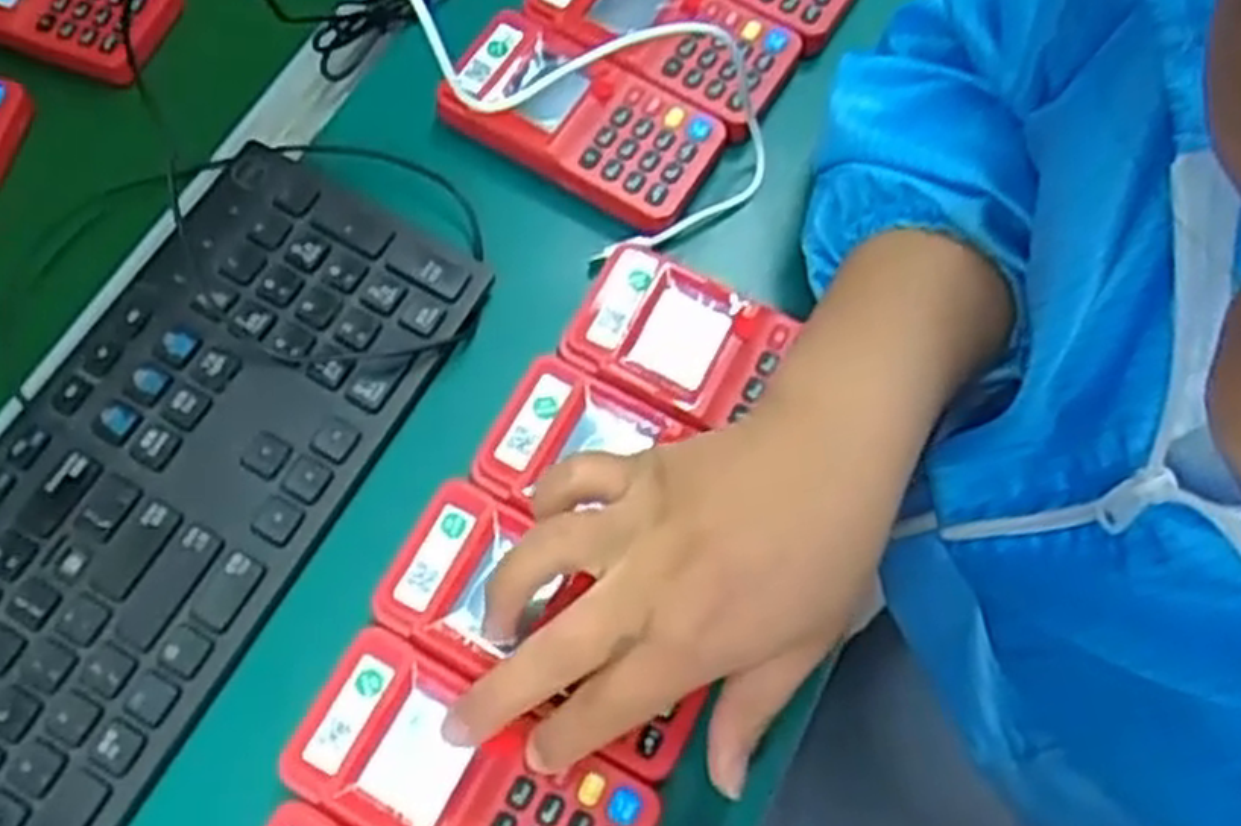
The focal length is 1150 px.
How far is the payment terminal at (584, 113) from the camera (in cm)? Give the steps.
Edges: (462, 54), (698, 187)
Real span ≈ 12.2 cm
Apparent span = √((698 - 462)² + (187 - 54)²) = 271 px
Depth = focal length · real span / apparent span = 1150 · 12.2 / 271 = 51.8 cm
